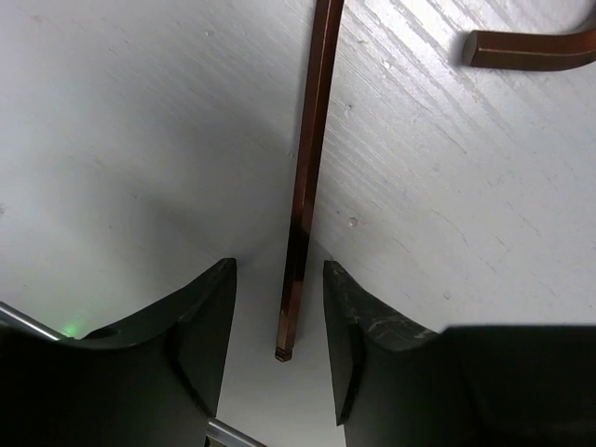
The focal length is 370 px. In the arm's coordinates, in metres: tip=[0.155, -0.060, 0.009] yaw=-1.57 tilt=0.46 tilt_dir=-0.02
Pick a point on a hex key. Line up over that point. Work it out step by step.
Hex key: pixel (487, 48)
Spot straight below the gripper: (277, 266)
Error right in the picture ≈ 0.063 m
Error up in the picture ≈ 0.080 m
Picture right, in the arm's axes = (cos(yaw), sin(yaw)) = (cos(-1.57), sin(-1.57)) = (0.001, -1.000)
Picture up, in the arm's axes = (-sin(yaw), cos(yaw)) = (1.000, 0.001)
Move = error right × picture right + error up × picture up = 0.063 × (0.001, -1.000) + 0.080 × (1.000, 0.001) = (0.080, -0.063) m
Target = tip + move = (0.155, -0.060) + (0.080, -0.063) = (0.235, -0.123) m
Length of the move = √(0.080² + (-0.063)²) = 0.102 m
Lined up already (within 0.02 m)? 0.102 ≥ 0.02, so no
